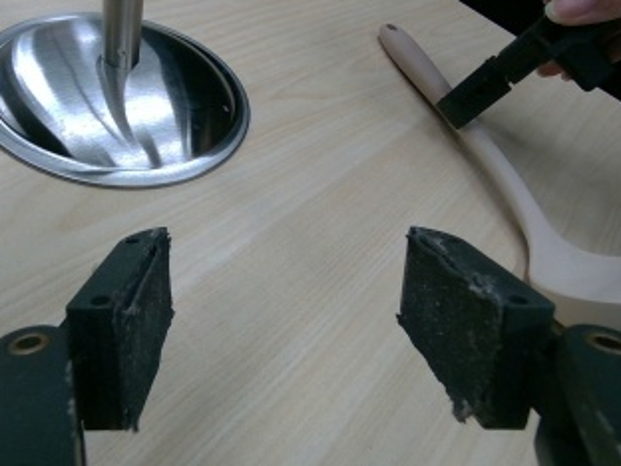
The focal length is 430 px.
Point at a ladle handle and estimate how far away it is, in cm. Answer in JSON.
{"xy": [122, 52], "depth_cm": 21.7}
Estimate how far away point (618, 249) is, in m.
0.28
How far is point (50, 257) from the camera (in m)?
0.17
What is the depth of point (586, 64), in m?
0.24
